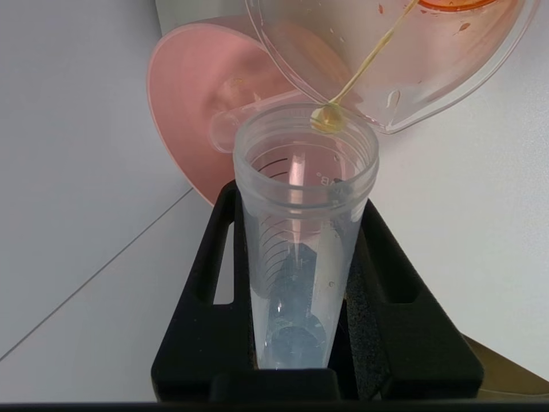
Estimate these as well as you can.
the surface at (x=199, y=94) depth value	26.1cm
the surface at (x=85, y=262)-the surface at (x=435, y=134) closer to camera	The surface at (x=435, y=134)
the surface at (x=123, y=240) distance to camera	38.7cm
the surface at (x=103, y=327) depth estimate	42.5cm
